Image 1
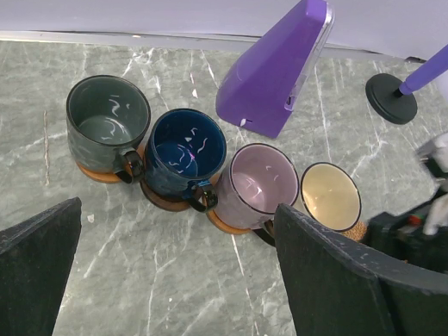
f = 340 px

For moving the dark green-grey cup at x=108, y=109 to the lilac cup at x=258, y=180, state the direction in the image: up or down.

down

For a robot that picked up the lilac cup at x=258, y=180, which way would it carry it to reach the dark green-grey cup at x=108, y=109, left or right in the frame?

left

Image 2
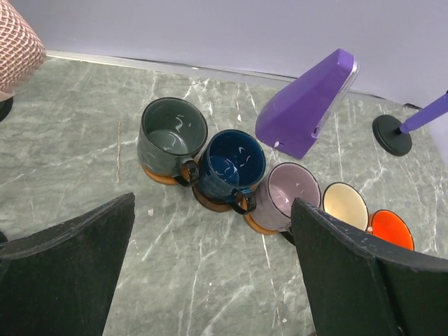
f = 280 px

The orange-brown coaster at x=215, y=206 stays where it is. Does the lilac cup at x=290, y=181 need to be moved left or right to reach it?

left

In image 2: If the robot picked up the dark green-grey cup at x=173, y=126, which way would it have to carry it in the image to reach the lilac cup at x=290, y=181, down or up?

down

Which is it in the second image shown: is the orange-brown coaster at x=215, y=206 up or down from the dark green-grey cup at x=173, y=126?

down

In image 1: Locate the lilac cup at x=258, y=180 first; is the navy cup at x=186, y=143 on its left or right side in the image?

left

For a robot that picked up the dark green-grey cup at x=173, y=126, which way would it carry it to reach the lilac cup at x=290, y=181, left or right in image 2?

right

